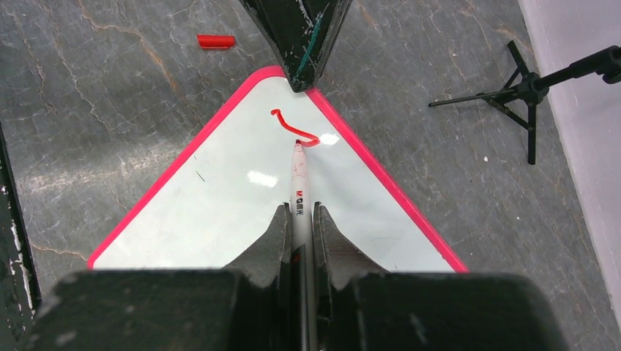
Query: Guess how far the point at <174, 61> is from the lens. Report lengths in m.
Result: About 0.356 meters
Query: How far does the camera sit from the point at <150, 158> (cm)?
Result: About 33.9 centimeters
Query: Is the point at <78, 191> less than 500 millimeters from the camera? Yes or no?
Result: Yes
